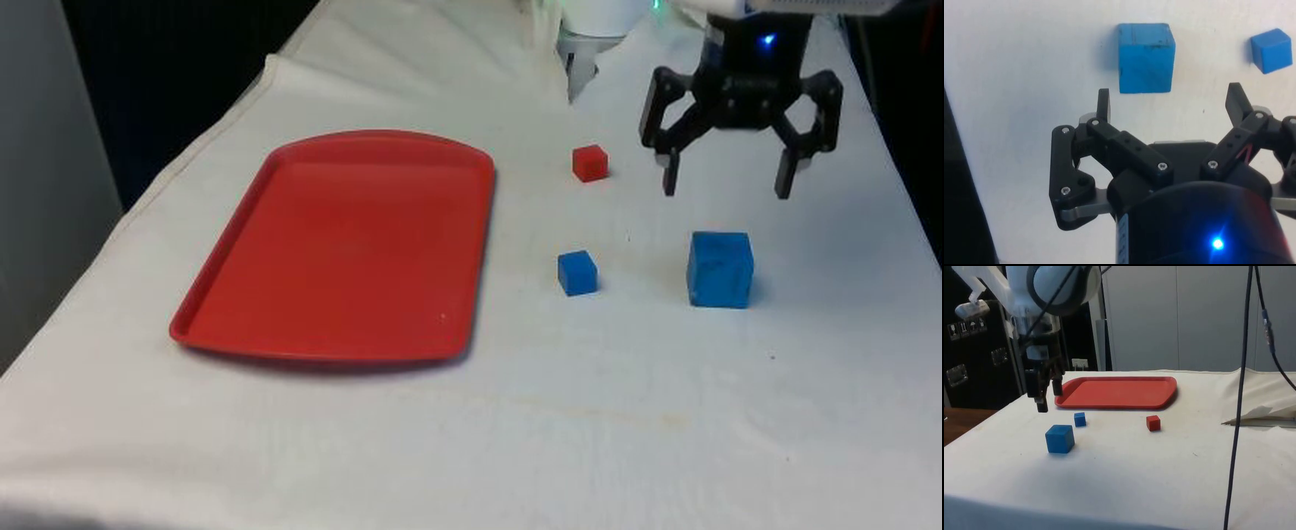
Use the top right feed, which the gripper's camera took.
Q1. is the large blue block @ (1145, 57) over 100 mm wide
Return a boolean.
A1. false

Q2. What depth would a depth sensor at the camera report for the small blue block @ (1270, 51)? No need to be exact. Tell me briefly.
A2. Its depth is about 326 mm.

